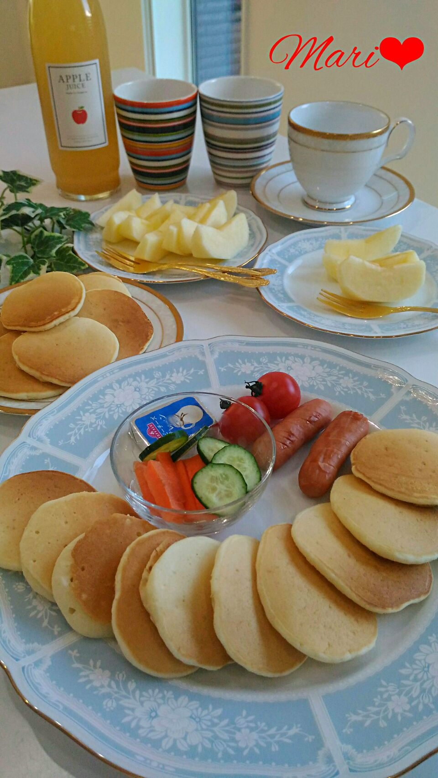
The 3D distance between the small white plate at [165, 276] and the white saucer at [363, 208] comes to 21cm.
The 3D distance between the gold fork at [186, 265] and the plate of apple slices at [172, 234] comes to 3cm.
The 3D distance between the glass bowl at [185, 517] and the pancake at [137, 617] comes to 7cm.
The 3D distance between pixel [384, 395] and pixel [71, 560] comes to 23cm.
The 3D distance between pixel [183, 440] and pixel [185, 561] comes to 10cm.
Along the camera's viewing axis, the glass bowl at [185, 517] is 45cm out.
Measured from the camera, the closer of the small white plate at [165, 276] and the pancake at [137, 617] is the pancake.
